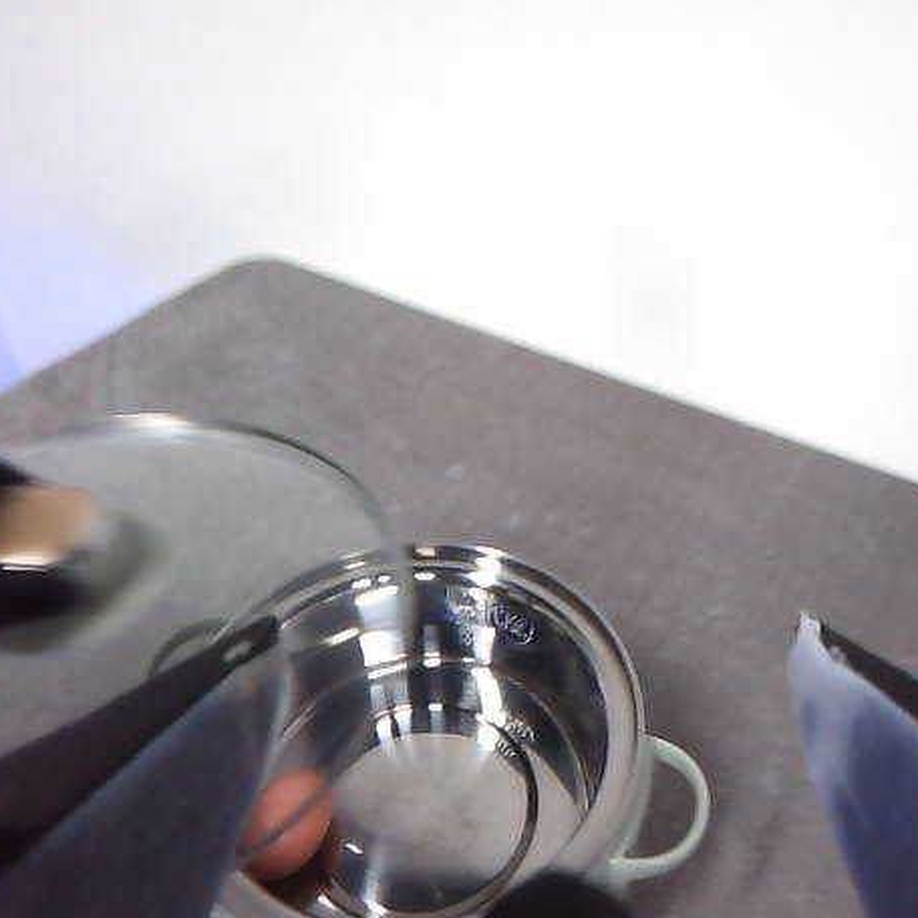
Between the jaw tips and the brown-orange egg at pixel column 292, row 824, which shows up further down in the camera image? The brown-orange egg at pixel column 292, row 824.
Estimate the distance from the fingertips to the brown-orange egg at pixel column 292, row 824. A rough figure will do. About 0.05 m.
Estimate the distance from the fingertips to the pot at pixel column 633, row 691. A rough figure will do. About 0.35 m.
